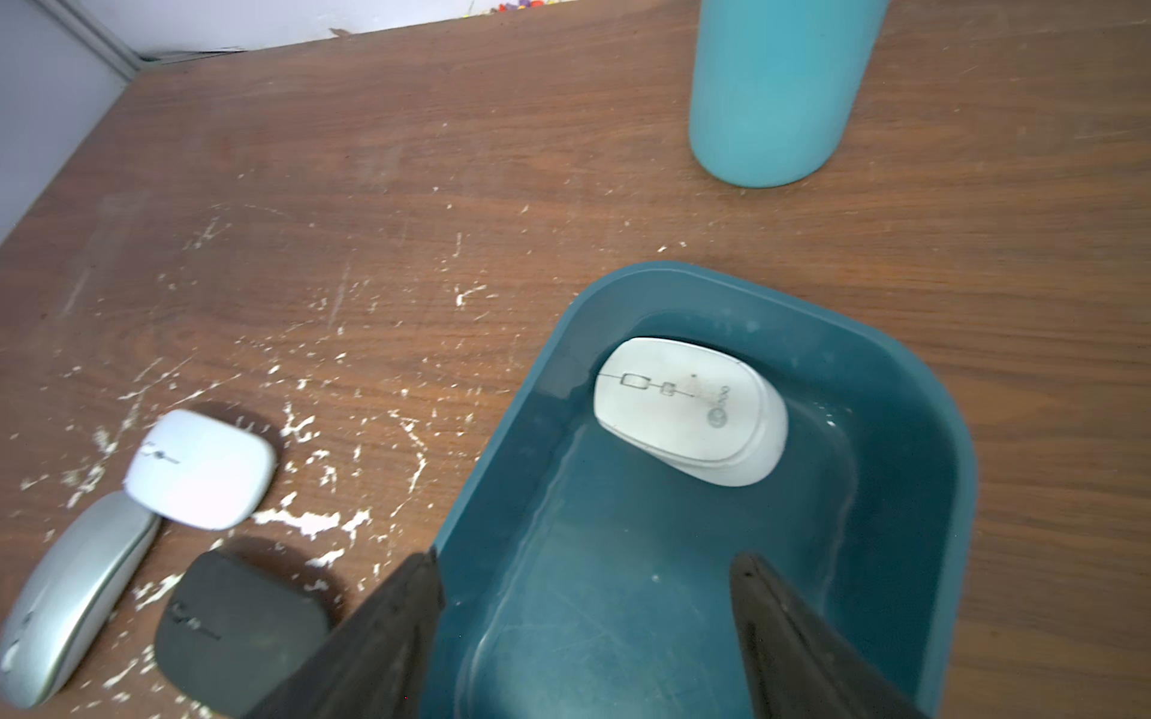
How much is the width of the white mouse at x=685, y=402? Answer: 5.8 cm
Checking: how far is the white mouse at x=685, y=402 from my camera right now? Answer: 19.6 cm
